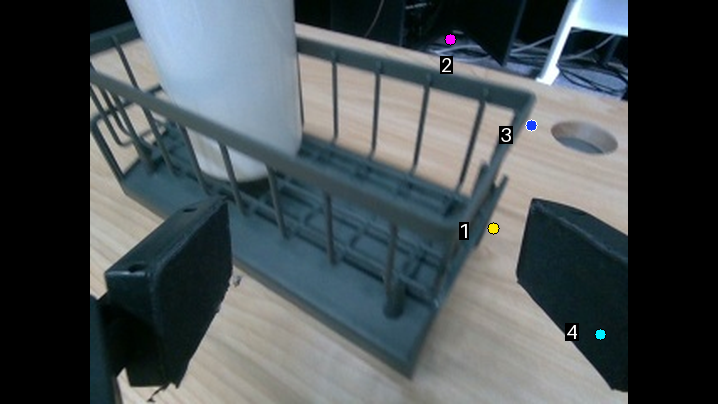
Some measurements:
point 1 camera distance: 242 mm
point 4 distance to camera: 73 mm
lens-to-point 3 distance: 329 mm
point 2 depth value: 1957 mm
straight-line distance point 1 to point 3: 137 mm
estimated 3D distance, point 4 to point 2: 2126 mm
